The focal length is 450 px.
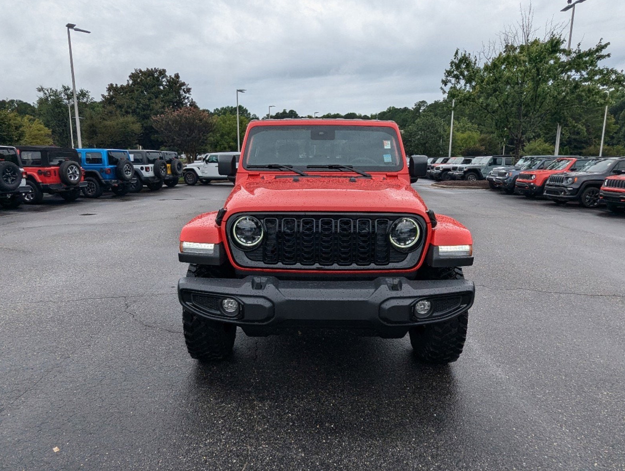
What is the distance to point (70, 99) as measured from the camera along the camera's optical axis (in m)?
62.6

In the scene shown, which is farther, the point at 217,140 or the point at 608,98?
the point at 217,140

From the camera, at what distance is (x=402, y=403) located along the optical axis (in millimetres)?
2999

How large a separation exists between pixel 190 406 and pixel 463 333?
196cm

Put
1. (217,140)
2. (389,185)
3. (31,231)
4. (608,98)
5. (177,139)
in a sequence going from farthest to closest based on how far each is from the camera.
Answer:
(217,140), (177,139), (608,98), (31,231), (389,185)

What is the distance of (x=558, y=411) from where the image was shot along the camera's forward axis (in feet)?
9.53

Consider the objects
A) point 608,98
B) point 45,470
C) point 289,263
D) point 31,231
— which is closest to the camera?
point 45,470

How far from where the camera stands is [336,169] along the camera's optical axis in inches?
159

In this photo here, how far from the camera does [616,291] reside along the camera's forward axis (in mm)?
5471

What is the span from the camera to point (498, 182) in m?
20.2

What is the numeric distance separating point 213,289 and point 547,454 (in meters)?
2.12

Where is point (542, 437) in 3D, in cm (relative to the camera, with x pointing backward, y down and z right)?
(-263, 118, 135)

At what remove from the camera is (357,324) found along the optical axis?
2.75 meters

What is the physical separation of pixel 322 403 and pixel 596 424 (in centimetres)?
170

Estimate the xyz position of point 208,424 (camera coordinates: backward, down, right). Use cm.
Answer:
(-276, 116, -64)

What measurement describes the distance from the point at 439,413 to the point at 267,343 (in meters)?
1.61

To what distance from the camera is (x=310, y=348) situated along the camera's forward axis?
12.6ft

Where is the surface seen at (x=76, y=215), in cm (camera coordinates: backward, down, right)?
(-1273, -58, -667)

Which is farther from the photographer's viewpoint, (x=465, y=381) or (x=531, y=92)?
(x=531, y=92)

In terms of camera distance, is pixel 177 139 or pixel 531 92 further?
pixel 177 139

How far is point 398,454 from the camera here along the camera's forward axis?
2.49m

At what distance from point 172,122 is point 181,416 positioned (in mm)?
39372

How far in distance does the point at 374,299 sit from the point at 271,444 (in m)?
1.02
